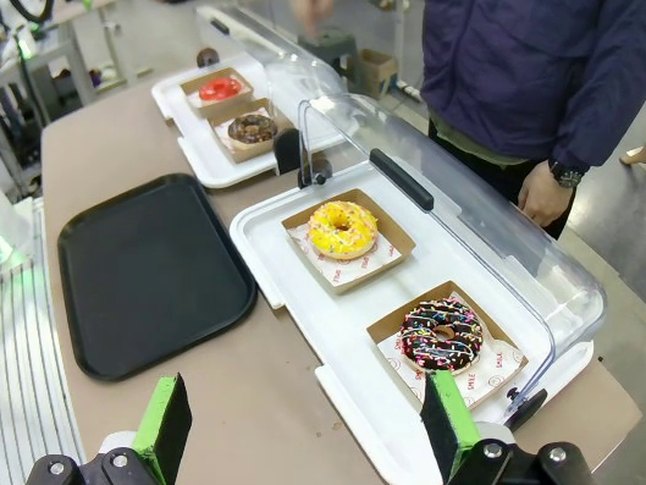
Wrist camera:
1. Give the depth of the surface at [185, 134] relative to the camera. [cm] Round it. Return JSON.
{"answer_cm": 82}
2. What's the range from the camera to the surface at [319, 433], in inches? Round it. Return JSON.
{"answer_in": 17}
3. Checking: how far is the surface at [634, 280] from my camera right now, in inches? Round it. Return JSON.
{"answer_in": 58}
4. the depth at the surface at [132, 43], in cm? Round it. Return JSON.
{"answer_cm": 270}
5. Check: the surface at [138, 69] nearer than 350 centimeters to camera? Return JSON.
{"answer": true}
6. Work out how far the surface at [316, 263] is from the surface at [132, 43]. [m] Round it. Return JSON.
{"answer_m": 2.88}
